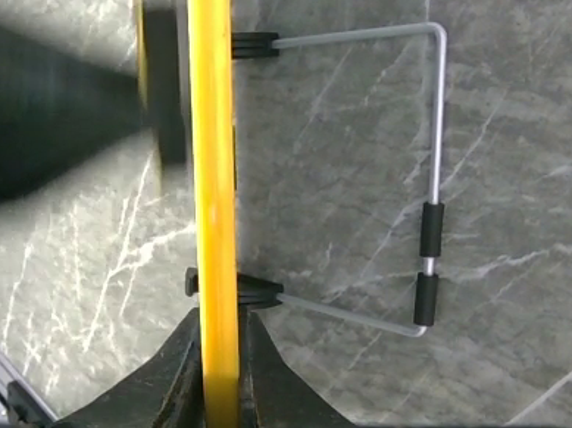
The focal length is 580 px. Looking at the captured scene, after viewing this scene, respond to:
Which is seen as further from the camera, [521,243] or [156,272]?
[156,272]

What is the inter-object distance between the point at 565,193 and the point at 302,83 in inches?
5.93

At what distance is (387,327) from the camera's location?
1.037ft

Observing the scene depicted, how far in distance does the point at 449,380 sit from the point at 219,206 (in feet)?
0.791

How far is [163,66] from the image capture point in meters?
0.194

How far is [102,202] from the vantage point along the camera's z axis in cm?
48.9

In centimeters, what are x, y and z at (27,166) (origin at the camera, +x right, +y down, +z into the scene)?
(-8.5, -1.5, 18.4)

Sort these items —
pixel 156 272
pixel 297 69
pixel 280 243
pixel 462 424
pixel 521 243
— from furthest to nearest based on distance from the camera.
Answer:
1. pixel 156 272
2. pixel 280 243
3. pixel 297 69
4. pixel 462 424
5. pixel 521 243

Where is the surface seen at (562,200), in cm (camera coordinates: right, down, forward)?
(11.6, -0.5, 25.2)

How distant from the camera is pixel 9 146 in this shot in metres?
0.178

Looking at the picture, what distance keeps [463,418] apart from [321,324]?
96 millimetres

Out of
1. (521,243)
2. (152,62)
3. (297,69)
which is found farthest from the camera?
(297,69)

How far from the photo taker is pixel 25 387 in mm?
657

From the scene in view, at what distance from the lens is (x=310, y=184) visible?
338 mm

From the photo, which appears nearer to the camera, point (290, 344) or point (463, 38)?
point (463, 38)

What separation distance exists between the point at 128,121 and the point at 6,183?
45 mm

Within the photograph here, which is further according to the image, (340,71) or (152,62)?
(340,71)

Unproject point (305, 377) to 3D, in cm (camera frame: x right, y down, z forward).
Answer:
(1.2, 10.4, 36.2)

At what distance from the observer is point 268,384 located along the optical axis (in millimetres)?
92

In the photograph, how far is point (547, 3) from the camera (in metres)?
0.246

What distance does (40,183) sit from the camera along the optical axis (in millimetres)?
190

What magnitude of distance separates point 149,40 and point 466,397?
226 millimetres

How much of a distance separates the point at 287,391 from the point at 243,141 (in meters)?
0.291
